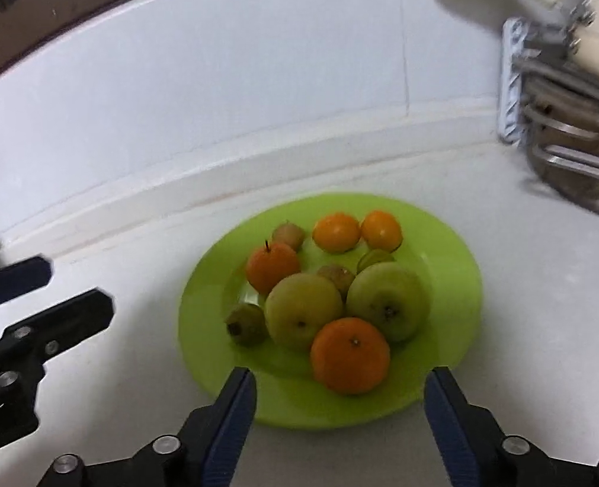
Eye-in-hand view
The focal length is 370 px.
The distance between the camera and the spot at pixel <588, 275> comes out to 0.227 meters.
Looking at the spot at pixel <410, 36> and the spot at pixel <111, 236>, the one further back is the spot at pixel <111, 236>.
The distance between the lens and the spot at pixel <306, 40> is 0.338 meters.
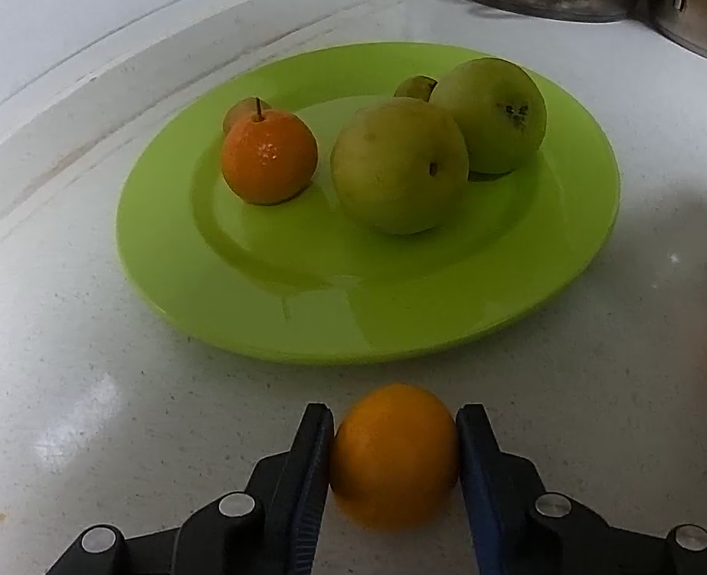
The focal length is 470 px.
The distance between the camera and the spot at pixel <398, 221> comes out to 0.156 meters.
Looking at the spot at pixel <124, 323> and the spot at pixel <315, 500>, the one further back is the spot at pixel <124, 323>.
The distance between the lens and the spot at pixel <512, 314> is 0.130 meters.
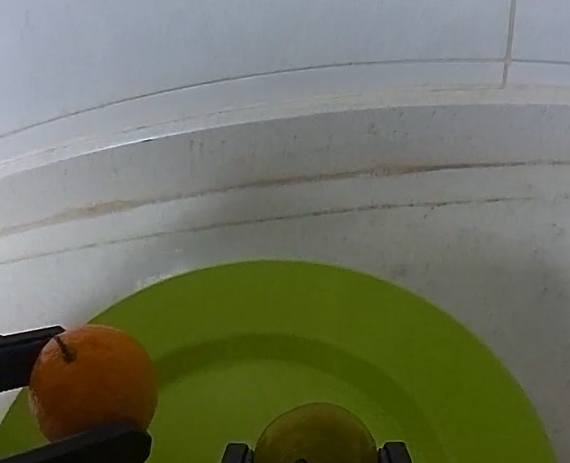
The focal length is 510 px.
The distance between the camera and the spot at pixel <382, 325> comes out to 0.191 meters.
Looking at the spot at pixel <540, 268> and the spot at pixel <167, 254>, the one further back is the spot at pixel <167, 254>.
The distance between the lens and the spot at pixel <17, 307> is 0.254 meters.
